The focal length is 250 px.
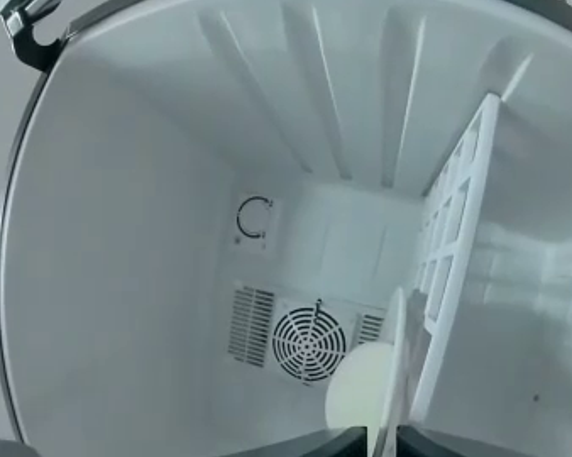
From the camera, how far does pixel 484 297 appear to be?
0.203 metres

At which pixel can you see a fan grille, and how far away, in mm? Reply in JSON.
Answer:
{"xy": [307, 341], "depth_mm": 250}

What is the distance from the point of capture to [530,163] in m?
0.110

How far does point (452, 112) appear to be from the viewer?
0.112m

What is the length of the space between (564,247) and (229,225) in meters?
0.368

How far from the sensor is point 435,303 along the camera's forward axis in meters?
0.105

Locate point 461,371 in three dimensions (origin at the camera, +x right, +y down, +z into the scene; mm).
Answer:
(178, 145, 196)

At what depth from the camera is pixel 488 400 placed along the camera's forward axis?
17.5cm

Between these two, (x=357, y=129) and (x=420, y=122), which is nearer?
(x=420, y=122)

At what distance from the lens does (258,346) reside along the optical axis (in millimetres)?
277

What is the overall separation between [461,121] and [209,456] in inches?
16.04

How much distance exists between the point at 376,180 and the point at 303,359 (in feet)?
0.638

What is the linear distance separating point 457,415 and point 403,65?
0.316 m

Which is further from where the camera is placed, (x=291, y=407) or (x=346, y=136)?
(x=291, y=407)

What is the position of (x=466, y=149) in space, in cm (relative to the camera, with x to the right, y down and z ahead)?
(8.3, -4.4, 10.8)

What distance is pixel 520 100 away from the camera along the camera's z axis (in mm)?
81

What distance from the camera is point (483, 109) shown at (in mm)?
92

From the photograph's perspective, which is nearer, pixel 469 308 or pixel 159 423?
pixel 469 308

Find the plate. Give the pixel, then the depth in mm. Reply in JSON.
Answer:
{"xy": [361, 379], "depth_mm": 131}
